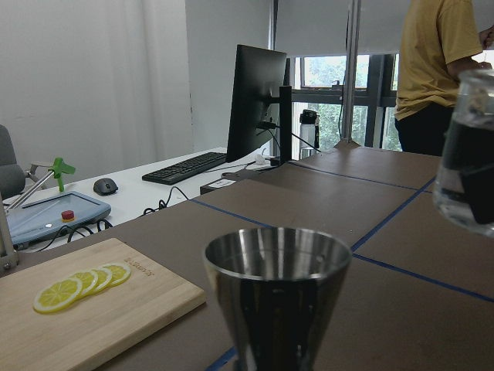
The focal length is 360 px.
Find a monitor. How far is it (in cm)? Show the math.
Location: (261, 100)
Endpoints: (259, 147), (263, 48)
Size in the image = √((263 - 259)² + (147 - 48)²) = 99 px
Real size ≈ 31.6 cm
Distance = focal length · real size / size in the image = 360 · 31.6 / 99 = 114.9 cm
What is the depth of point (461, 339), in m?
0.404
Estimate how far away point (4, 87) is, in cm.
214.6
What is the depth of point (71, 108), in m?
2.470
